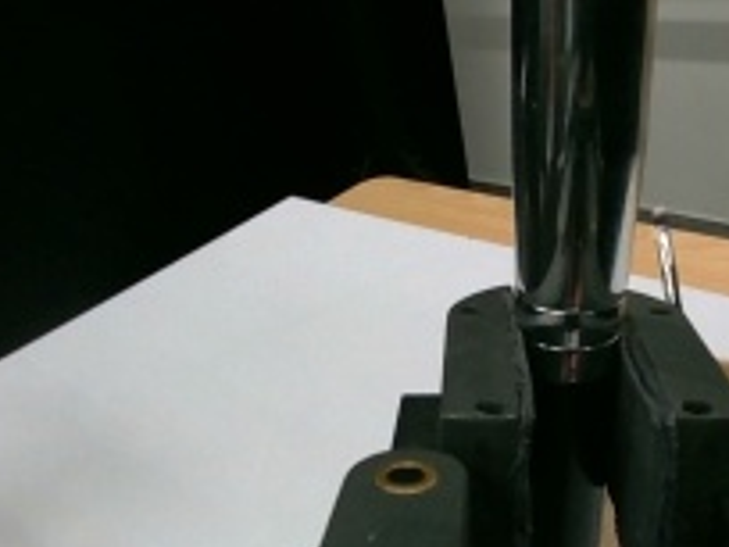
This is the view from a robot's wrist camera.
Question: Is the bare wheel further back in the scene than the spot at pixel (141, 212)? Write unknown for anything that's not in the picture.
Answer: unknown

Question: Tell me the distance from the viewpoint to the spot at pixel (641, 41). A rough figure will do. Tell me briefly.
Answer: Roughly 7 centimeters.

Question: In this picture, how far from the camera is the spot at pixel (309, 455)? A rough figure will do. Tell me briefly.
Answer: Approximately 40 centimeters.

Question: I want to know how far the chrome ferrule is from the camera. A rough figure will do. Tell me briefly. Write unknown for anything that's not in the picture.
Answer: Around 7 centimeters.

